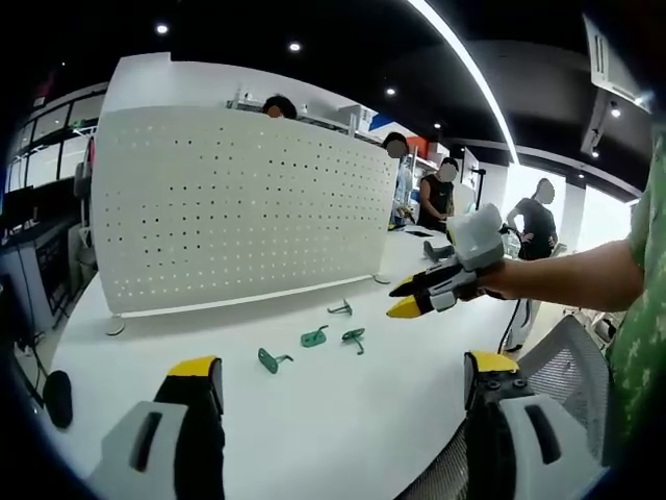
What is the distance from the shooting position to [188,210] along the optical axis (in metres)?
0.303

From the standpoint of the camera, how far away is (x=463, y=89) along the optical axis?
7.311ft

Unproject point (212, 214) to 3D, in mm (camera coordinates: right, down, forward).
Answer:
(-222, -73, 333)

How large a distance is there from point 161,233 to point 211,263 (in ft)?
0.369

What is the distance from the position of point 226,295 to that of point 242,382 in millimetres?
209

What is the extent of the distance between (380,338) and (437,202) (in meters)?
2.258

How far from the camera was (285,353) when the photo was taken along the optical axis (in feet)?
1.019

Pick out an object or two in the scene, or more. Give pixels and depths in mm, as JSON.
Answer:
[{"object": "hooks", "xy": [274, 361], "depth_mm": 270}, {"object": "white table", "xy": [312, 416], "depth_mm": 210}, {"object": "upright white pegboard", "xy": [228, 209], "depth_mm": 350}]

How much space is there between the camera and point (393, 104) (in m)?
3.307

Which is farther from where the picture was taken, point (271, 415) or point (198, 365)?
point (271, 415)

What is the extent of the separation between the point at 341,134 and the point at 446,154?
5.626 meters

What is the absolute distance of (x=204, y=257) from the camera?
34.6 centimetres

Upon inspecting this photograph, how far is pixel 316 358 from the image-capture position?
0.311 m

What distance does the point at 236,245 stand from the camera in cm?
38.1

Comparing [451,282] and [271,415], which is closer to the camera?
[271,415]

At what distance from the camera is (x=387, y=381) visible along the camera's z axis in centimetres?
27.9

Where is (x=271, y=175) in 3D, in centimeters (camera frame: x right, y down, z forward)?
(-12.9, -15.0, 37.8)

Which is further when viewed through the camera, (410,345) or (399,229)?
(399,229)
